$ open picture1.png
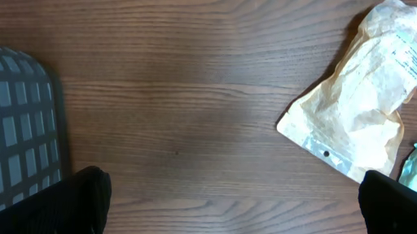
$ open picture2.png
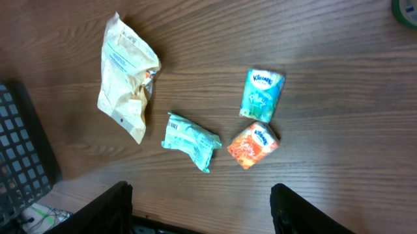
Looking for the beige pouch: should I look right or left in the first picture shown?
right
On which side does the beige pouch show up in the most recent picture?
left
